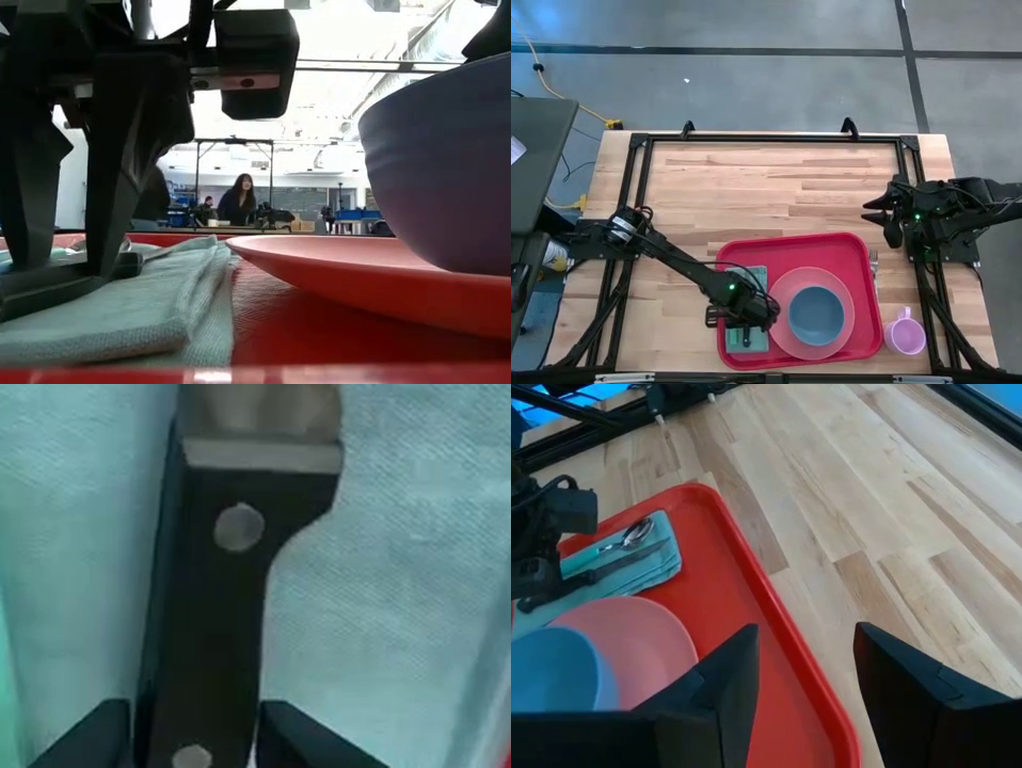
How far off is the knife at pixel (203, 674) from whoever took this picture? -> Approx. 9.4 centimetres
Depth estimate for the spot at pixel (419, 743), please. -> Approx. 13.0 centimetres
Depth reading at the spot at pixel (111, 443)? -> Approx. 8.6 centimetres
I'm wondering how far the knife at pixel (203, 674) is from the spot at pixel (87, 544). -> Approx. 2.4 centimetres
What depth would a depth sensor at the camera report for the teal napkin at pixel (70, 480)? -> Approx. 8.8 centimetres
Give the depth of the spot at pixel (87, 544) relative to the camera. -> Approx. 9.3 centimetres
